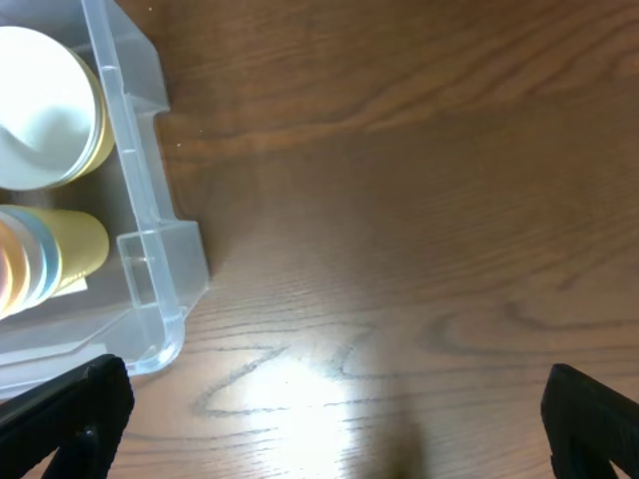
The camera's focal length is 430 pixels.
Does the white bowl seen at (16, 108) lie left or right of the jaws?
left
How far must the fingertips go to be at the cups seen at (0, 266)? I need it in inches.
10.0
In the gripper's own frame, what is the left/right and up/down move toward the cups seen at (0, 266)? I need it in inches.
left 7.8; down 2.0
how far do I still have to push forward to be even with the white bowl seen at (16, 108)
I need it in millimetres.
281
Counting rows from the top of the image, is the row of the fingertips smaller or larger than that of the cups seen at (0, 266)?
larger
